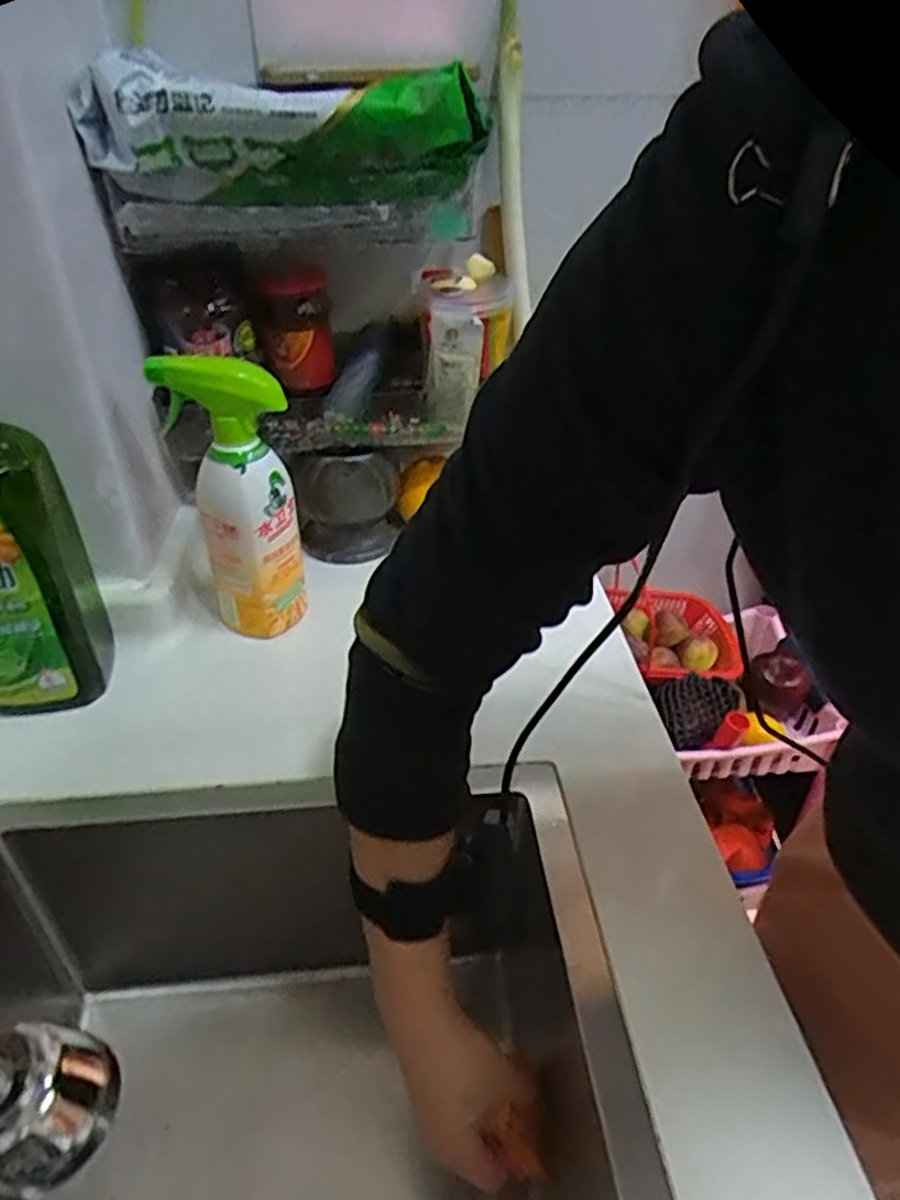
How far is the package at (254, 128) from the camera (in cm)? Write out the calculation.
Opposite edges: (70, 120), (489, 136)
Physical size ≈ 29.9 cm
Apparent size = √((489 - 70)² + (136 - 120)²) = 419 px
Focal length ≈ 760 px
Distance = focal length · physical size / apparent size = 760 · 29.9 / 419 = 54.2 cm
